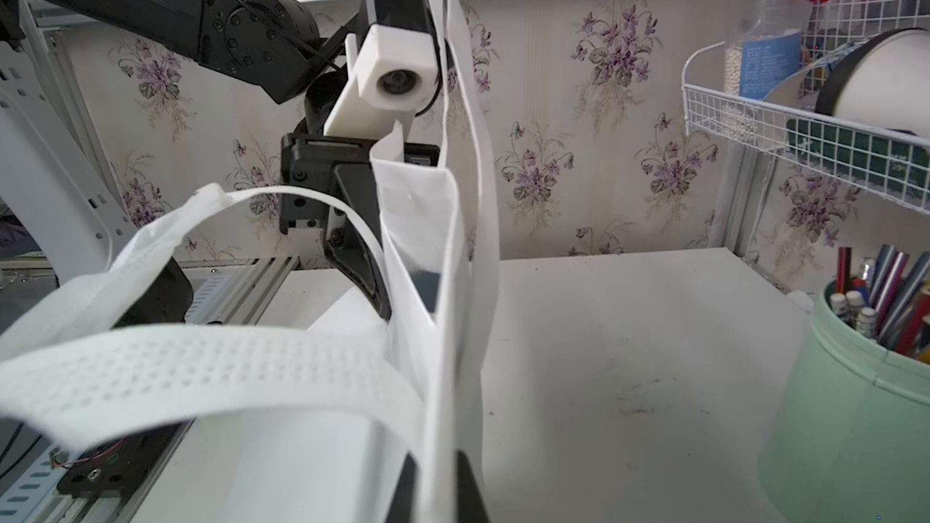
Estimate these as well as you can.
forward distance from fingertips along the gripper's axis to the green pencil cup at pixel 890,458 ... 4.1 in
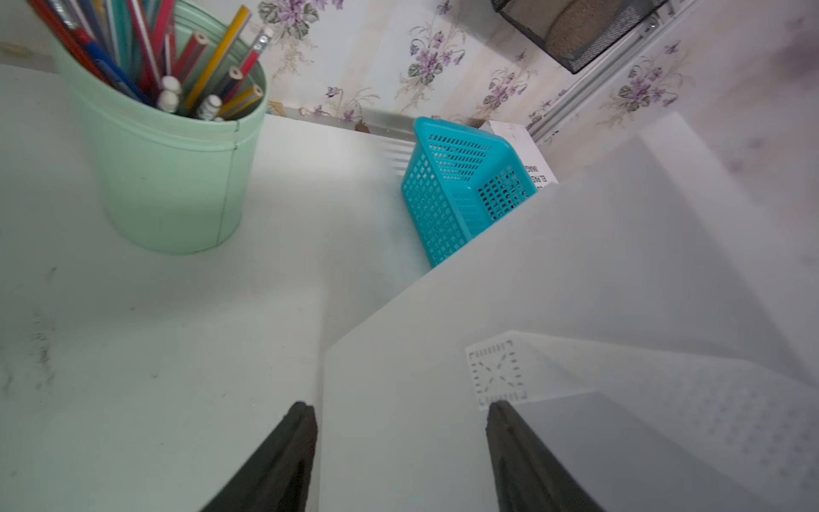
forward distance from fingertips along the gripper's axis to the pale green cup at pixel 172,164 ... 4.8 in
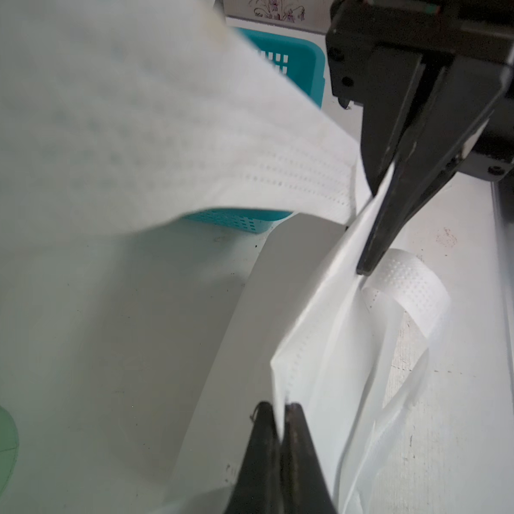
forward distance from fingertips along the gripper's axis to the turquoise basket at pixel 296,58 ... 16.0 in
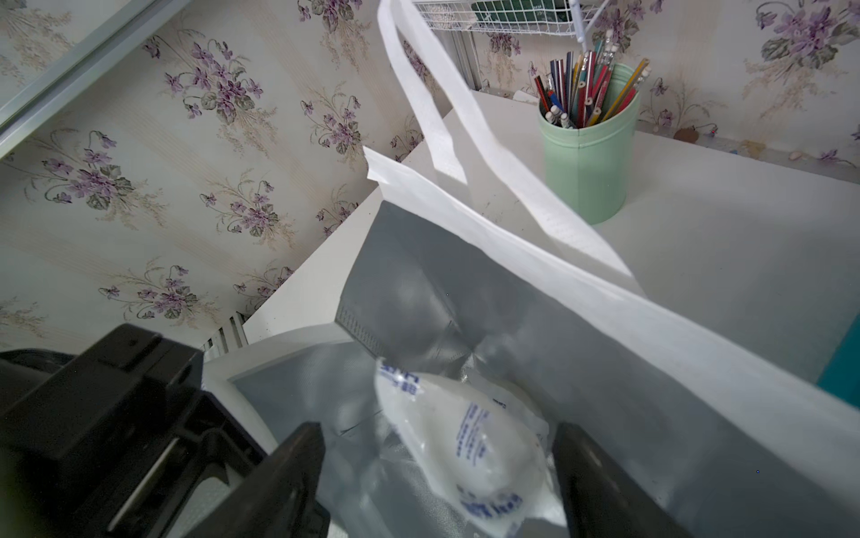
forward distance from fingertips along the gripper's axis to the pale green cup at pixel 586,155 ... 11.5 in
